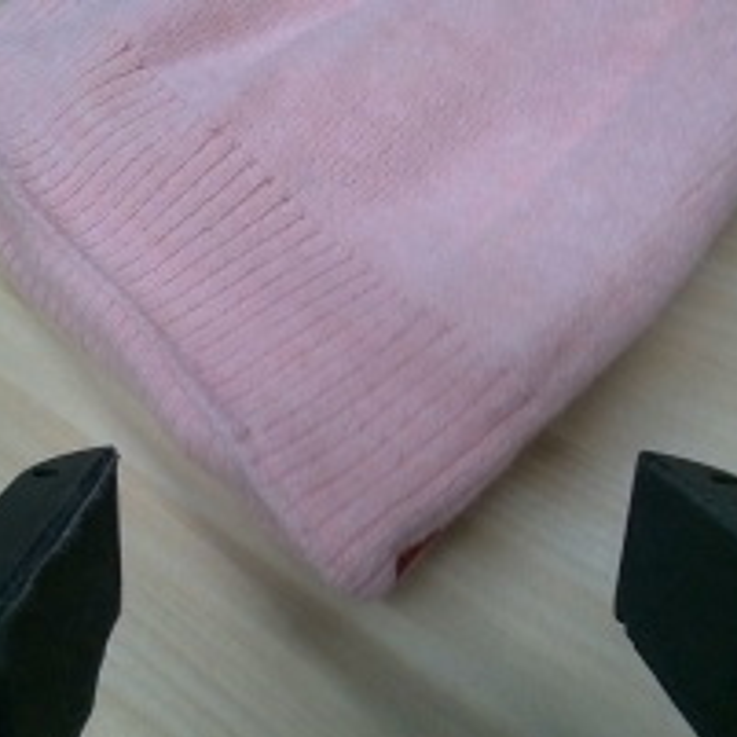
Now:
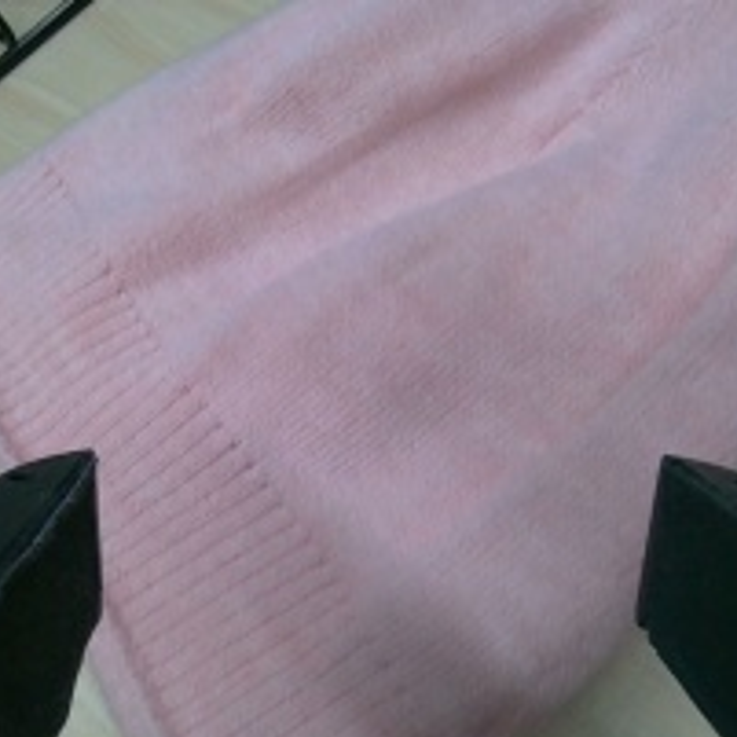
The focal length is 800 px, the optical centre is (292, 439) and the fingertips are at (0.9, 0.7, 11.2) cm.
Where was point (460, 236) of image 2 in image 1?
out of view
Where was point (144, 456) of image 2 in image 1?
[178, 198]
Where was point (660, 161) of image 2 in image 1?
out of view
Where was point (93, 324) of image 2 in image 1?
[117, 94]
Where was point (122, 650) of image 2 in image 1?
[171, 357]
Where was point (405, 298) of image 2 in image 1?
[431, 28]
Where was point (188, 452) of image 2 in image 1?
[223, 190]
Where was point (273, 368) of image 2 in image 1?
[303, 105]
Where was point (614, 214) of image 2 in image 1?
out of view
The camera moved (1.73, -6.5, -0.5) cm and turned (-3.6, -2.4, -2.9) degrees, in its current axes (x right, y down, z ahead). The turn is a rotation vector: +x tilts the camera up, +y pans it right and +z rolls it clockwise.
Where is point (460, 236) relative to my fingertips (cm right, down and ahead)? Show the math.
Same point in image 1: out of view, so can't triangulate
Depth ≈ 16.5 cm
Right of the camera = (x − centre x) × depth ÷ focal length = (460 − 292) × 16.5 ÷ 800 = 3.5 cm
Down from the camera = (y − centre y) × depth ÷ focal length = (236 − 439) × 16.5 ÷ 800 = -4.2 cm
Offset = (right, down, depth) − fingertips = (3.5, -4.2, 16.5) − (0.9, 0.7, 11.2) = (2.6, -4.9, 5.3) cm
Between the fingers? no
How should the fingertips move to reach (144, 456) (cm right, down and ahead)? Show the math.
Same point in image 1: (178, 198)
Lens distortion: small
With the camera's turn undone = (178, 198) rotated by (3.6, 2.4, 2.9) degrees = (224, 139)
Shift in y = 139 − 456 = -317 px
Pixels from centre = 139 − 439 = -300 px
Depth = (focal length × move down − pixels from centre × move ahead) ÷ shift = (800 × (-6.5) − (-300) × (-0.5)) ÷ (-317) = (-5200 − 150) ÷ (-317) = -5350 ÷ (-317) = 16.9 cm
Right of the camera = (x − centre x) × depth ÷ focal length = (144 − 292) × 16.9 ÷ 800 = -3.1 cm
Down from the camera = (y − centre y) × depth ÷ focal length = (456 − 439) × 16.9 ÷ 800 = 0.4 cm
Offset = (right, down, depth) − fingertips = (-3.1, 0.4, 16.9) − (0.9, 0.7, 11.2) = (-4.0, -0.3, 5.7) cm
Between the fingers? no
